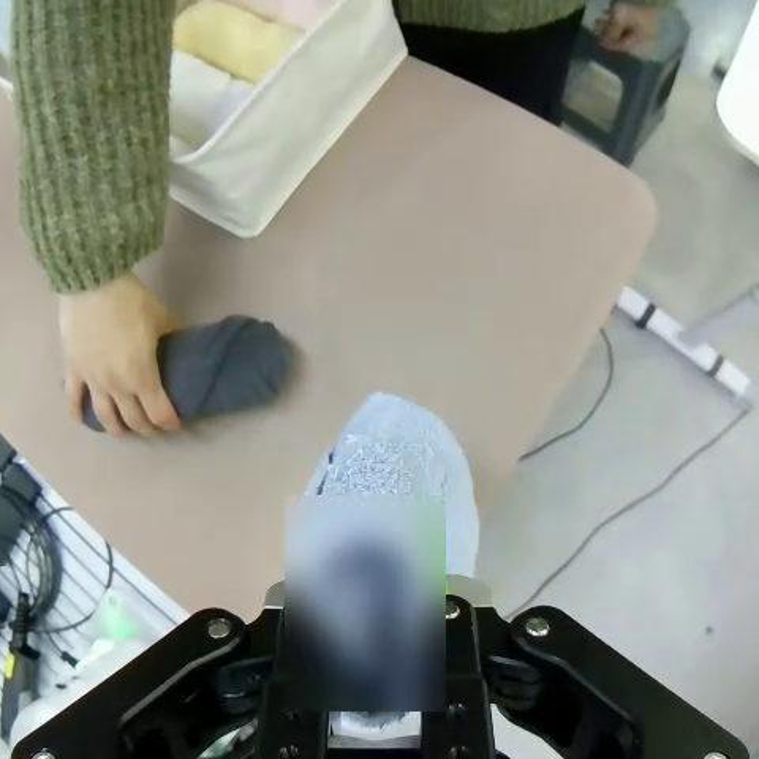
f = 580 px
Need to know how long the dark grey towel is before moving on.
112 mm
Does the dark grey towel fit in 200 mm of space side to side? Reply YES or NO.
YES
